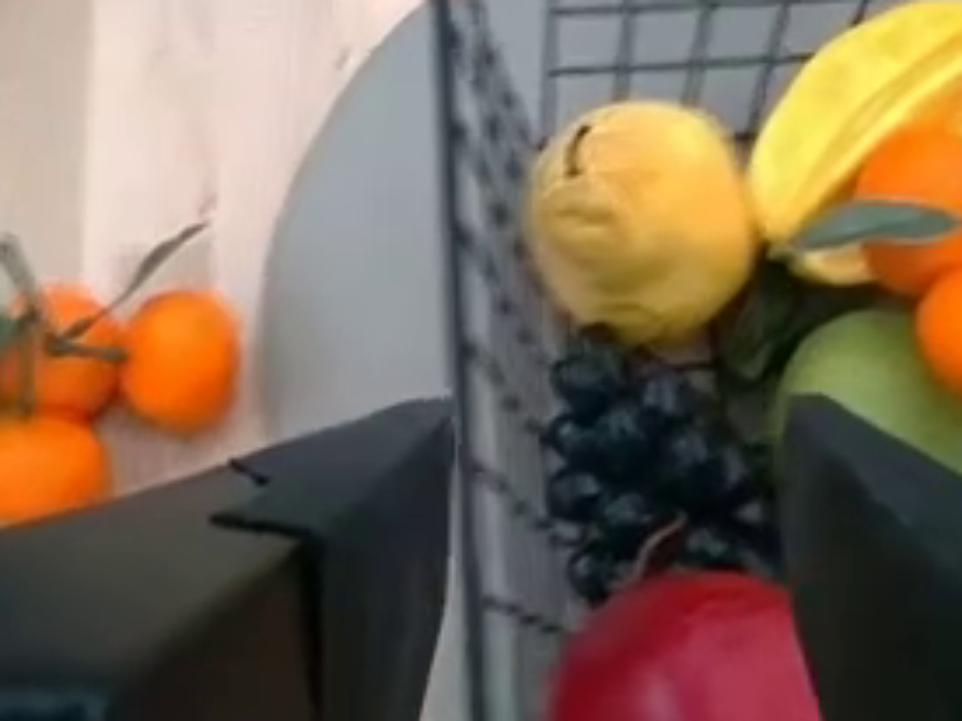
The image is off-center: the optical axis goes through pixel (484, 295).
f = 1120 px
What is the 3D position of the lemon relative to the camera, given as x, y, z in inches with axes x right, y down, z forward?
(1.8, -0.7, 12.3)
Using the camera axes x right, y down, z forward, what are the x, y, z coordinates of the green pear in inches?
(4.3, 1.1, 11.4)
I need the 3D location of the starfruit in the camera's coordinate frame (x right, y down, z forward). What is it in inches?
(4.6, -2.0, 12.3)
